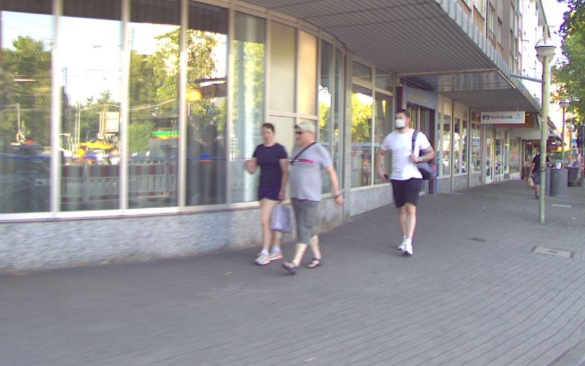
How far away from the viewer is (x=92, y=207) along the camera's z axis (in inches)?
264

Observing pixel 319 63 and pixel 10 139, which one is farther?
pixel 319 63

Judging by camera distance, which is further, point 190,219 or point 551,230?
point 551,230

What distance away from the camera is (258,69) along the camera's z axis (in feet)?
26.9

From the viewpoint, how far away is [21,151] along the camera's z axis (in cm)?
635

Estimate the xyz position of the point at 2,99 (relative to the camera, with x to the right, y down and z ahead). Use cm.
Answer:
(-301, -83, 618)

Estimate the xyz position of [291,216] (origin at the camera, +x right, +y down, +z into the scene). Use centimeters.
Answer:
(-2, 37, 722)

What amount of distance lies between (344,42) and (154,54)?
439 cm

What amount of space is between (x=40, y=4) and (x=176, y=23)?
5.19 feet

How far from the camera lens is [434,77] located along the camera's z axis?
15.6 meters

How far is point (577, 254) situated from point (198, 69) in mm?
6029

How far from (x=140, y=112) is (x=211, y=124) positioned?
103cm

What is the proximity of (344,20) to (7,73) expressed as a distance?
4862 mm

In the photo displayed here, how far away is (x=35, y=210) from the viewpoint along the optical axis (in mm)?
6335

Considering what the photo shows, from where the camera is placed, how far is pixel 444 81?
16614mm

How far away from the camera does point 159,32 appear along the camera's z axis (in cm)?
713

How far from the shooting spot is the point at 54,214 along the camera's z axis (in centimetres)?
620

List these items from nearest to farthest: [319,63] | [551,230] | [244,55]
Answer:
[244,55]
[319,63]
[551,230]

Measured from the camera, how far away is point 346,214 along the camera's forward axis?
11.4 metres

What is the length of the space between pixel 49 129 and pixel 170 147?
152cm

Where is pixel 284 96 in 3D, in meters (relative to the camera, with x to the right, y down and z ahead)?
(-0.12, -1.15, 8.42)

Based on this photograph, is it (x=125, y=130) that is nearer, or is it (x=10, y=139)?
(x=10, y=139)

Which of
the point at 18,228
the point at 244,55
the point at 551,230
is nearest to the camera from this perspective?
the point at 18,228
